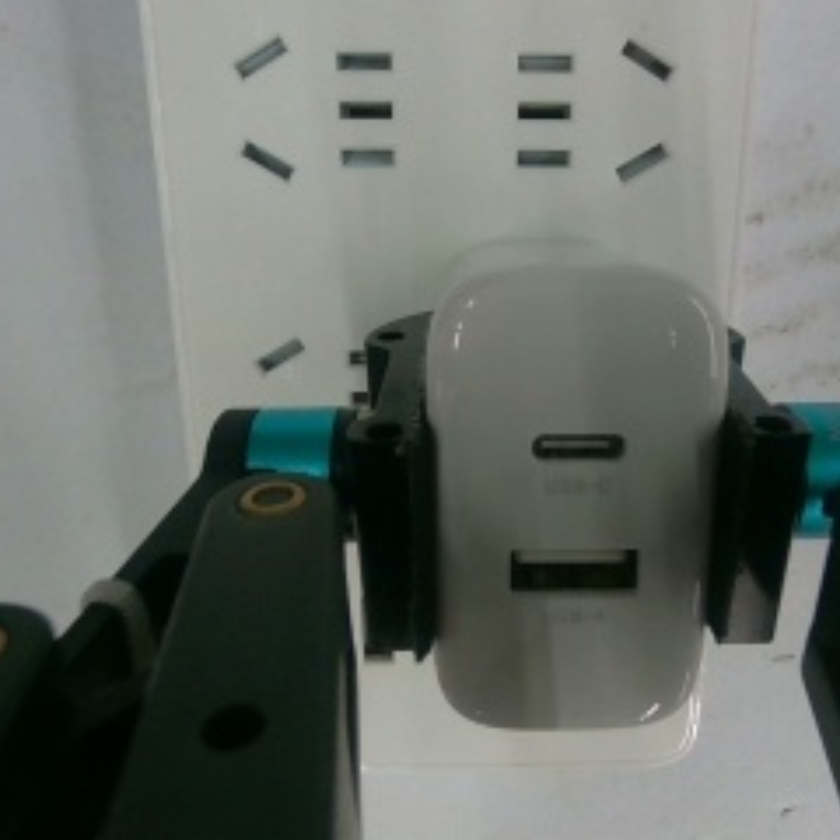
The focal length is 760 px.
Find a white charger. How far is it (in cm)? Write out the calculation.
Position in the image: (575, 358)
Opposite edges: (439, 484), (712, 484)
Size in pixels = 712 - 439 = 273 px
Actual size ~ 3.0 cm
Depth = focal length * actual size / size in pixels = 760 * 3.0 / 273 = 8.4 cm
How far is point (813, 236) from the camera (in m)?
0.142
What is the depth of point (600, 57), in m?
0.105
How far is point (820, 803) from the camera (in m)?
0.178
